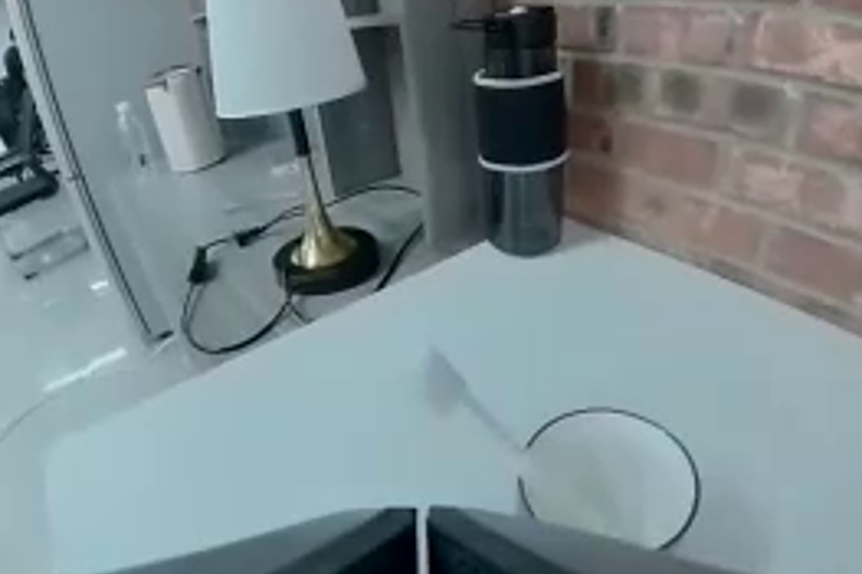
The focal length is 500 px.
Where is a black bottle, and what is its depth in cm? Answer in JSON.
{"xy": [522, 132], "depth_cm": 45.2}
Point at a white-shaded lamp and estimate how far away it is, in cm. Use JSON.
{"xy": [283, 50], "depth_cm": 42.1}
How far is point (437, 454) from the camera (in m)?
0.33
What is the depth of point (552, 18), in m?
0.42
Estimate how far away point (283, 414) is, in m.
0.37
